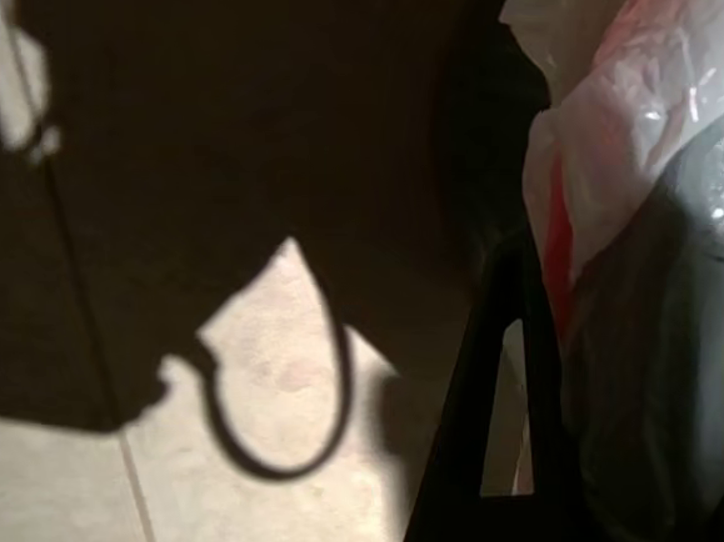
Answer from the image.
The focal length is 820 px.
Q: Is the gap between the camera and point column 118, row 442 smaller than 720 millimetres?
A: yes
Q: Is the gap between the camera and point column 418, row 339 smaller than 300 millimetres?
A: no
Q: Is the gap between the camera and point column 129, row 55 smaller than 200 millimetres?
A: no
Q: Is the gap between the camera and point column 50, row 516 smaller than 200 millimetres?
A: no
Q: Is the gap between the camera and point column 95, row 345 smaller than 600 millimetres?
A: yes
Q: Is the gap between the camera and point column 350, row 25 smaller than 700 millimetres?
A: yes
